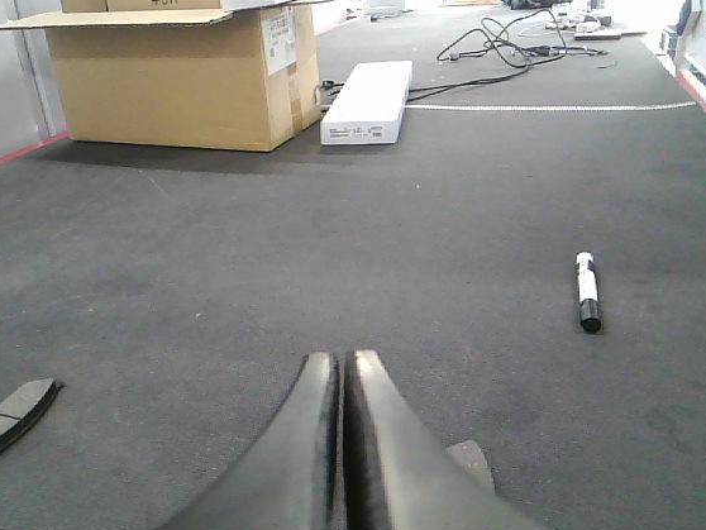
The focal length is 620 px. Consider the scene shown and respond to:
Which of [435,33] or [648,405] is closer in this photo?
[648,405]

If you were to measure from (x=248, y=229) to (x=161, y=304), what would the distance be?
195 mm

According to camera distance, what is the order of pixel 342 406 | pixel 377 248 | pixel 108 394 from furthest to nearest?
pixel 377 248 > pixel 108 394 > pixel 342 406

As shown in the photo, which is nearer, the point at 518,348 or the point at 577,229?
the point at 518,348

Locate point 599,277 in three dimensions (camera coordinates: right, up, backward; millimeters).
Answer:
(253, -13, -655)

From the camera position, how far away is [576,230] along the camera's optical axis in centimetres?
75.9

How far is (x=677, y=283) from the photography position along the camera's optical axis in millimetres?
636

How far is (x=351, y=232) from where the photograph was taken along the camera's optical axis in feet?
2.60

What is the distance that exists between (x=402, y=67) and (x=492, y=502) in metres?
1.50

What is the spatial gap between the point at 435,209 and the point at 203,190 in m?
0.37

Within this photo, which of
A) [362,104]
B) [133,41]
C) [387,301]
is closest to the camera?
[387,301]

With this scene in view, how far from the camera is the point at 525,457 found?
441mm

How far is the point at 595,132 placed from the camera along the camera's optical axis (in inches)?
43.39

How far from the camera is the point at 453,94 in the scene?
1.44 m

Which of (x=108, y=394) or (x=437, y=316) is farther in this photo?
(x=437, y=316)

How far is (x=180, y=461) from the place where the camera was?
45.7cm

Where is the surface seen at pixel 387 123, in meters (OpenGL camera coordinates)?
(0.062, 0.252, -1.104)

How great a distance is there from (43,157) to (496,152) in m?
0.83

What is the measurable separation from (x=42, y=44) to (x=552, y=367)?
1.26m

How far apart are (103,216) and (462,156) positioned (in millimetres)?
570

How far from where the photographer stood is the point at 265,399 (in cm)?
51.1

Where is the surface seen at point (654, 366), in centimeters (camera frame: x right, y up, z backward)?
(24.5, -8.2, -52.2)

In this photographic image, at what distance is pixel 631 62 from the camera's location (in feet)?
5.32
